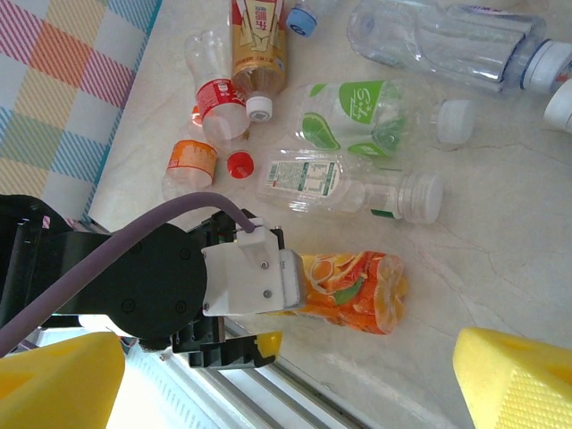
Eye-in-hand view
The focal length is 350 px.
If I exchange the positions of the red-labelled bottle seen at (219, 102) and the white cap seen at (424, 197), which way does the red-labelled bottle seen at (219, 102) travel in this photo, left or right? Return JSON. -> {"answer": "right"}
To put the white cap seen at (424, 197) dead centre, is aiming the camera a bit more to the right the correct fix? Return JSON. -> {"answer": "yes"}
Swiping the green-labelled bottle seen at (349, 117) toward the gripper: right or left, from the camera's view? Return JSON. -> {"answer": "left"}
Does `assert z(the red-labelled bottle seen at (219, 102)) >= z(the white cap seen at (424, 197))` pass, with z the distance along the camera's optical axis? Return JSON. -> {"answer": "yes"}
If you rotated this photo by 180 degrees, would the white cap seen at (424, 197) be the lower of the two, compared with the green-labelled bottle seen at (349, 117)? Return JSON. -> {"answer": "no"}
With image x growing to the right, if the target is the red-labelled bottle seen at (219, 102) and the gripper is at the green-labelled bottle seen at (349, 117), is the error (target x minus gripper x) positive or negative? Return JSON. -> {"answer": "negative"}
